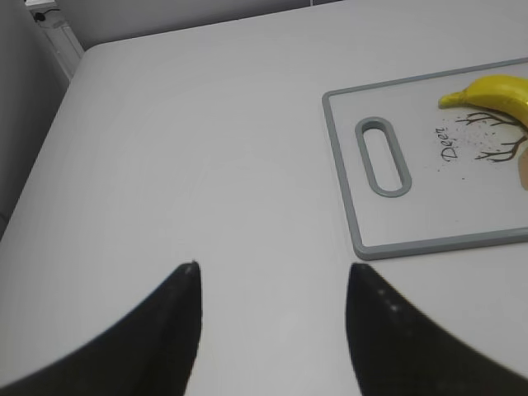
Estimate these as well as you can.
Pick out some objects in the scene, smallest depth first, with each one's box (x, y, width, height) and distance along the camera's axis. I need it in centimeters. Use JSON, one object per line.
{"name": "white cutting board", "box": [323, 59, 205, 200], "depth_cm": 37.5}
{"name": "yellow banana", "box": [439, 75, 89, 53], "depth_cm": 41.2}

